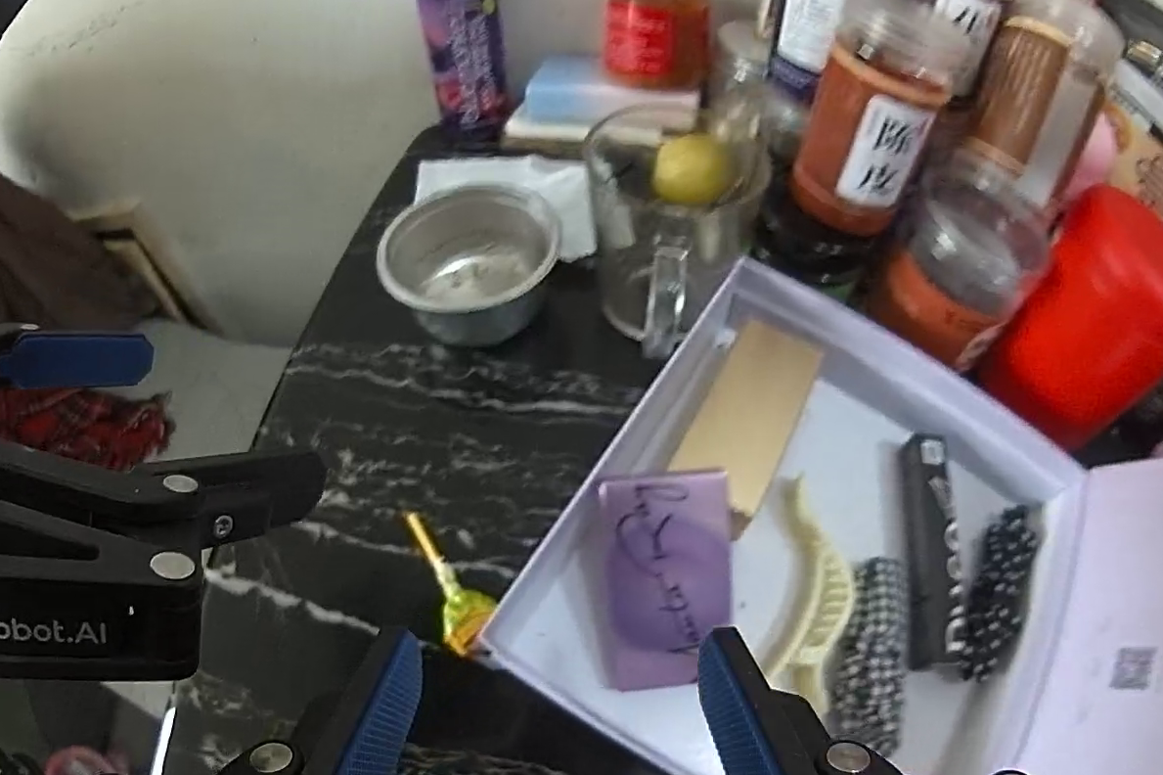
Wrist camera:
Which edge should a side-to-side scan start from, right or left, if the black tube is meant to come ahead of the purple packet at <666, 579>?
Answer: right
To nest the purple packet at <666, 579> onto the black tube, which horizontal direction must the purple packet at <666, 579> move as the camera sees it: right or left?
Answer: right
